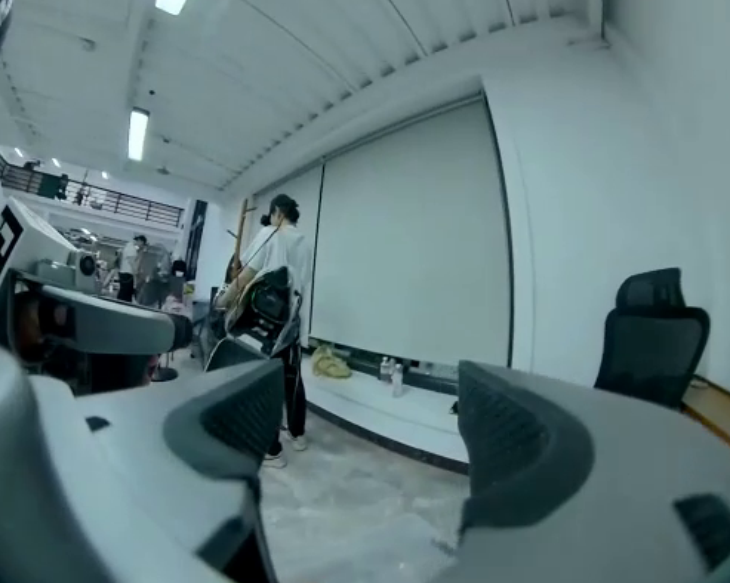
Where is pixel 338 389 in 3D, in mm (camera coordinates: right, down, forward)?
(-199, 746, 1654)

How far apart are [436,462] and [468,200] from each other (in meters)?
1.647

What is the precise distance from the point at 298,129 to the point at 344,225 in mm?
1384

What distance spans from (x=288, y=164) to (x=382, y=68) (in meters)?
1.552

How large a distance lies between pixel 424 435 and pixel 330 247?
5.418 ft

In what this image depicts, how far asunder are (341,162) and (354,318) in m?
1.548

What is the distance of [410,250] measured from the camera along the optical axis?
1.544m

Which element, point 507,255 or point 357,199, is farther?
point 357,199

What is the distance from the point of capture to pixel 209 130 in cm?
194.7

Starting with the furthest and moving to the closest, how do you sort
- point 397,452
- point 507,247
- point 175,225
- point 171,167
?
point 175,225, point 171,167, point 397,452, point 507,247

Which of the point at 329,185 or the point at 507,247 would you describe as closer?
the point at 507,247

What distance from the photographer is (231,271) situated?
143.7cm

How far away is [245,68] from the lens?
1.192m

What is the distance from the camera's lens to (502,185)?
1.152m

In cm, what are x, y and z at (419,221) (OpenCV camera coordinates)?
(39.0, -49.3, 150.4)

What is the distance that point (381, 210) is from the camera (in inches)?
67.09

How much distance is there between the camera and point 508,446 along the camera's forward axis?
5.8 cm

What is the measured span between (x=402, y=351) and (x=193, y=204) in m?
7.385

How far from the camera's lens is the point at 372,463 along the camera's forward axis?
4.074 ft

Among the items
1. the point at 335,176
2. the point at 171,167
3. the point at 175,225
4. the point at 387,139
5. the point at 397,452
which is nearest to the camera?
the point at 397,452

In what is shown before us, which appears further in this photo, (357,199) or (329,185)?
(329,185)

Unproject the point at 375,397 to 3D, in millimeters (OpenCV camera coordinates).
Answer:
(68, 720, 1480)

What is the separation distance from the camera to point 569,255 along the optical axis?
833 millimetres
